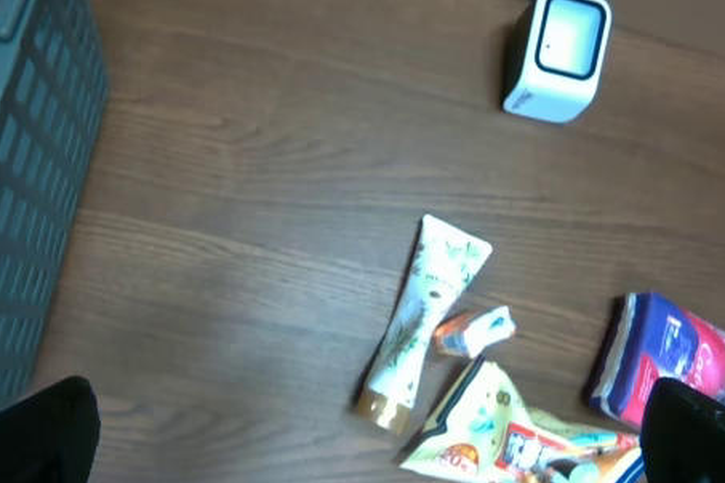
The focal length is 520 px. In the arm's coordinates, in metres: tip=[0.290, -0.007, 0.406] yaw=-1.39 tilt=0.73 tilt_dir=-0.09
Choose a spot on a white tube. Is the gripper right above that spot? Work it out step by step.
White tube: pixel (452, 253)
Where the gripper would land: (256, 359)
Gap right in the picture: about 0.187 m
Gap up in the picture: about 0.105 m
Picture right, in the arm's axes = (cos(yaw), sin(yaw)) = (cos(-1.39), sin(-1.39)) = (0.180, -0.984)
Picture up, in the arm's axes = (-sin(yaw), cos(yaw)) = (0.984, 0.180)
Move = gap right * picture right + gap up * picture up = 0.187 * (0.180, -0.984) + 0.105 * (0.984, 0.180) = (0.137, -0.165) m
Target = tip + move = (0.290, -0.007) + (0.137, -0.165) = (0.427, -0.172) m
Distance to move = sqrt(0.137^2 + (-0.165)^2) = 0.214 m
Lined up (within 0.02 m)? 0.214 >= 0.02, so no
